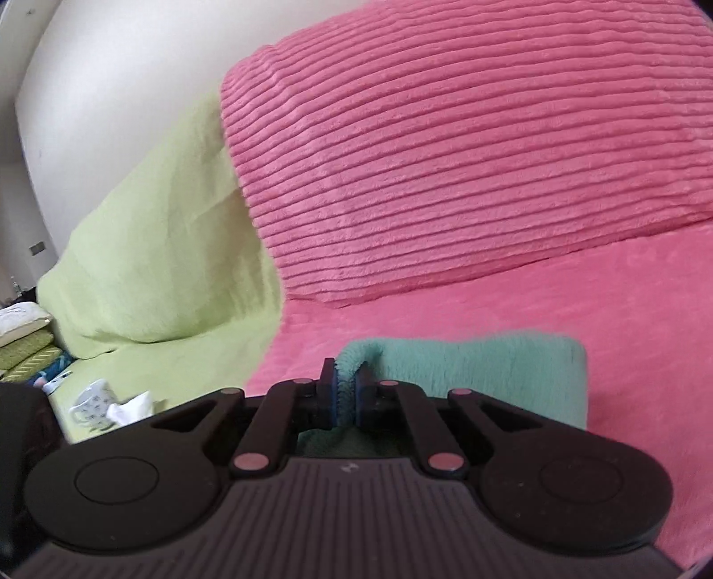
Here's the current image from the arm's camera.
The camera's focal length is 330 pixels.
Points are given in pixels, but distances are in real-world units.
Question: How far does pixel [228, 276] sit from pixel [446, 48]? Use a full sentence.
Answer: From pixel [446, 48] to pixel [228, 276] it is 0.532 m.

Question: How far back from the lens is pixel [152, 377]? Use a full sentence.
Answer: The depth of pixel [152, 377] is 0.585 m.

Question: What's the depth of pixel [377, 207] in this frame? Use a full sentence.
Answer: The camera is separated from pixel [377, 207] by 0.410 m.

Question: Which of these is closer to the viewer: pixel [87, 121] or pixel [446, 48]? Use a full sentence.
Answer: Of pixel [87, 121] and pixel [446, 48], the one in front from the camera's view is pixel [446, 48].

